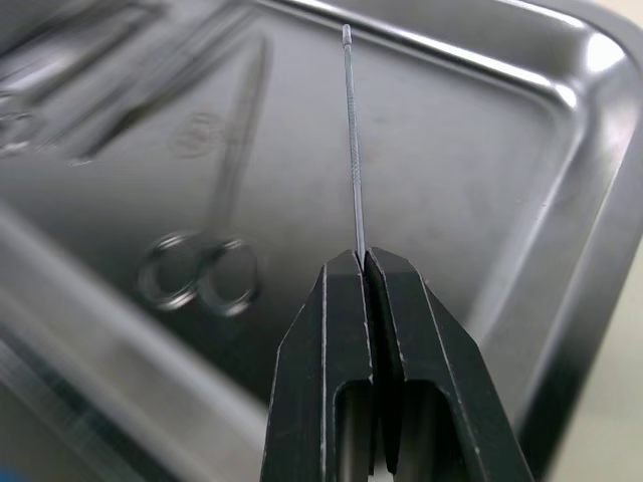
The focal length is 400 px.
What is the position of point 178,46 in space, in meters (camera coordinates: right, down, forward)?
(-0.074, -0.098, 0.202)

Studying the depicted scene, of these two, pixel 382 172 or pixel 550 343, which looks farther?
pixel 382 172

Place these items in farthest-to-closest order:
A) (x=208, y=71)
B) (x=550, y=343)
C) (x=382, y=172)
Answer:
(x=208, y=71), (x=382, y=172), (x=550, y=343)

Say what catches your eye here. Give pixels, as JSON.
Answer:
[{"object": "thin needle-like probe", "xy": [352, 142]}]

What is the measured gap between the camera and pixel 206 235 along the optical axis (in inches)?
5.59

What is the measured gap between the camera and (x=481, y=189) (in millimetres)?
145

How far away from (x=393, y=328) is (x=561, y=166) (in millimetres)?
111

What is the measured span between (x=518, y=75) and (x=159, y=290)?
166mm

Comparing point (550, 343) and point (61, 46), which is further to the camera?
point (61, 46)

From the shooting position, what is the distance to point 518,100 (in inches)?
6.42

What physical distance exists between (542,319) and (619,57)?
108 millimetres

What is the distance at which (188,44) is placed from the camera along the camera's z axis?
20.2 cm

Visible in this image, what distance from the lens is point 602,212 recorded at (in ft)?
0.439

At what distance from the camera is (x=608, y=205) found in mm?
135

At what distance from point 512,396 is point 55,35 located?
274mm

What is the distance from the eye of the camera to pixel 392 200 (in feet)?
0.473

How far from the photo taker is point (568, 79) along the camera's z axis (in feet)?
0.506

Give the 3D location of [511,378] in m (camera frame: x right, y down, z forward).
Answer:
(0.052, 0.039, 0.108)
